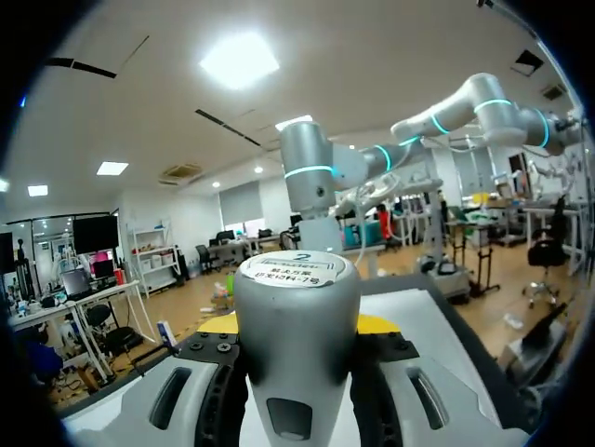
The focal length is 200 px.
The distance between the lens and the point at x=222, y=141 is 3.0 m.
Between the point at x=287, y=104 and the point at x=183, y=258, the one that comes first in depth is the point at x=287, y=104.
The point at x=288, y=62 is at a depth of 1.5 m.
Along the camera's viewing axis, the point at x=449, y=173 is 3.6 m out.
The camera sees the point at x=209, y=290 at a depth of 3.5 m.
